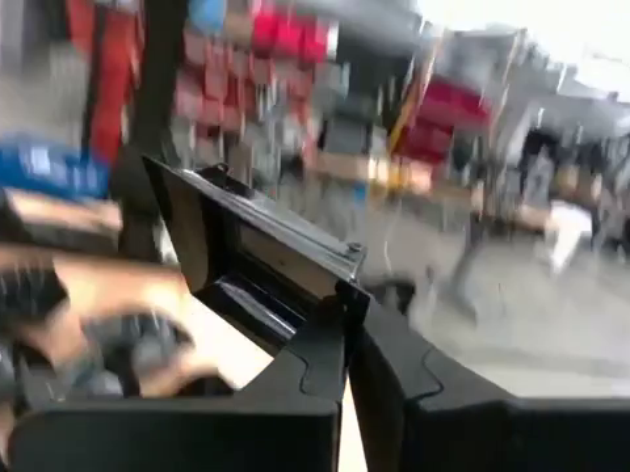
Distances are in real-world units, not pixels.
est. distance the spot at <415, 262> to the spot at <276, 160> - 1.8 meters
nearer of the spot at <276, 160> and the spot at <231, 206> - The spot at <231, 206>
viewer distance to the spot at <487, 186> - 2.8 meters
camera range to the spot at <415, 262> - 3.5 meters
